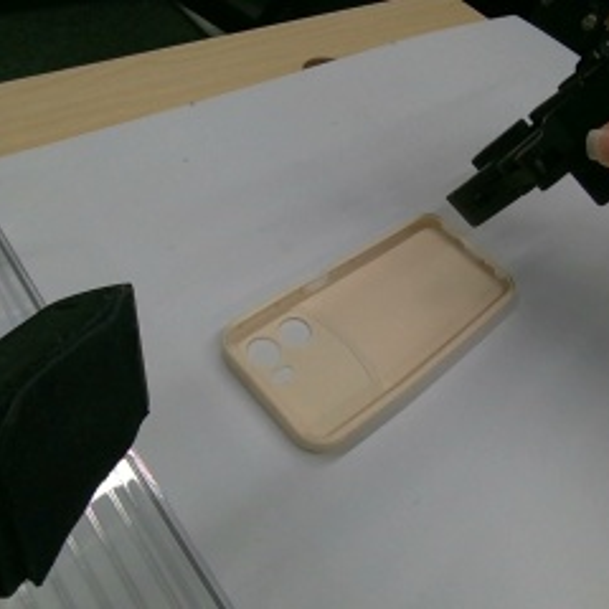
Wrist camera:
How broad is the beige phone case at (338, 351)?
85 millimetres
